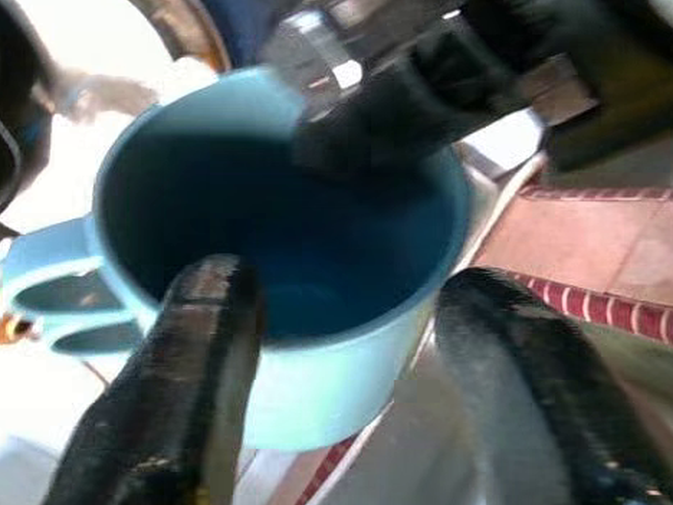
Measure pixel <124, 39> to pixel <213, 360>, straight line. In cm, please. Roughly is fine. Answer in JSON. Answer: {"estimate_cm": 48}
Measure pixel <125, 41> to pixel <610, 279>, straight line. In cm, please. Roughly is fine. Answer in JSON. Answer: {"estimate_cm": 41}
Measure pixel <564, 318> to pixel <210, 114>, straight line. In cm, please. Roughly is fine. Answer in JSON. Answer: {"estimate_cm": 11}
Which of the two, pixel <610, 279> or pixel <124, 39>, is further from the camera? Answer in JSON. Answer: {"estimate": "pixel <124, 39>"}
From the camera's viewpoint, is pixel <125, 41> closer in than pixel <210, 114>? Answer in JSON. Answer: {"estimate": false}
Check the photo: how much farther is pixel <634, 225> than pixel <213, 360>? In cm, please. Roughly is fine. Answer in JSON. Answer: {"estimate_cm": 28}
